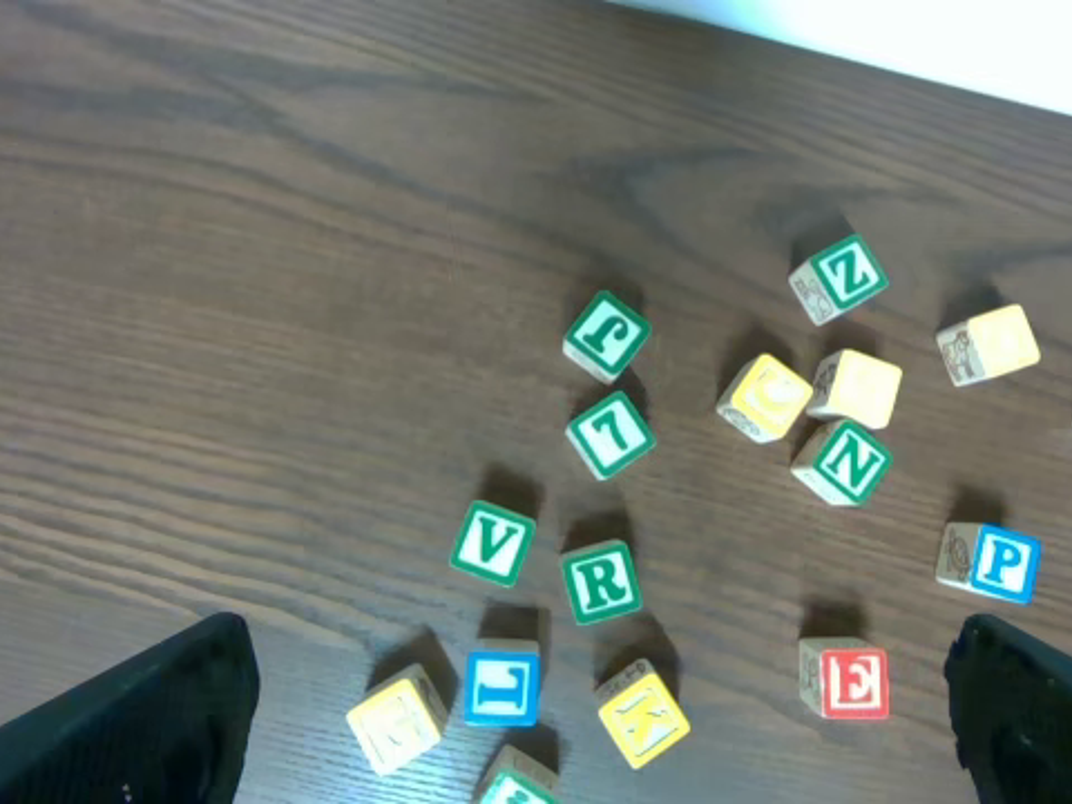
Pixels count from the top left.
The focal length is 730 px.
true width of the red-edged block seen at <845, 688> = 3.8 cm
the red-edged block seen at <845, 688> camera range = 32.0 cm
